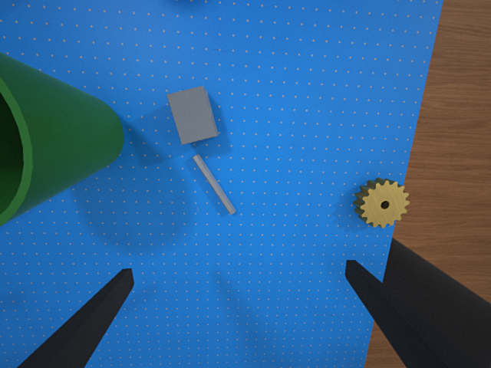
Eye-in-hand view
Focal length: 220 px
the spot at pixel (292, 258) horizontal side vs hand - right
hand lateral shift for the block - left by 3 centimeters
fingertip distance (the gear) - 13 centimeters
left or right from the gripper to the driver bit - left
fingertip-to-cup distance - 10 centimeters
the spot at pixel (214, 143) left/right of gripper - left
lateral correction for the spot at pixel (381, 113) - right by 11 centimeters
gripper-frame up/down to the driver bit - up by 3 centimeters
